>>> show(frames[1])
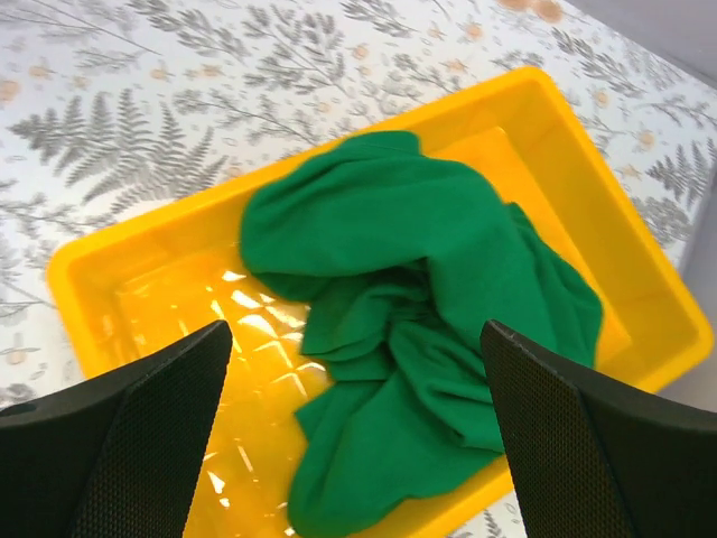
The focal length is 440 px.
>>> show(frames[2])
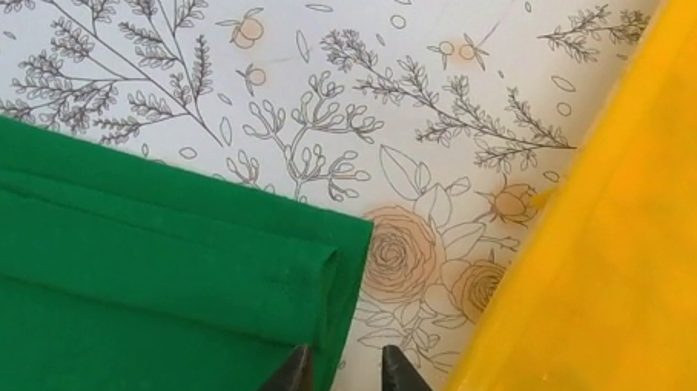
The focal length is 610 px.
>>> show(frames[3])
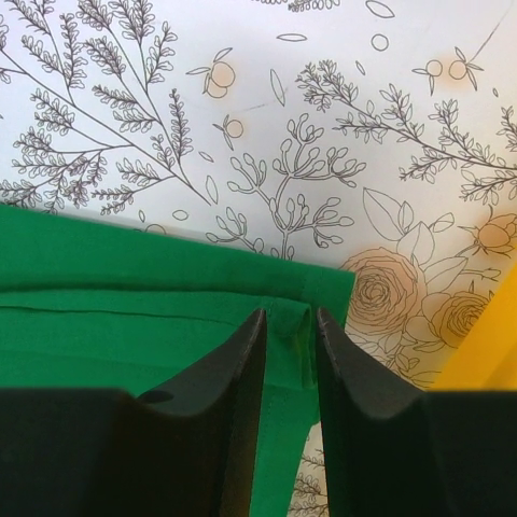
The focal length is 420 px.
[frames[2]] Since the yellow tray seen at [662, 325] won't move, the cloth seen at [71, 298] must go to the right in the image to meet it.
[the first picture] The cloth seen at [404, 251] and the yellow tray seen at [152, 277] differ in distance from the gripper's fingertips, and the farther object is the yellow tray.
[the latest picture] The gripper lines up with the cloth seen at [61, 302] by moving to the left.
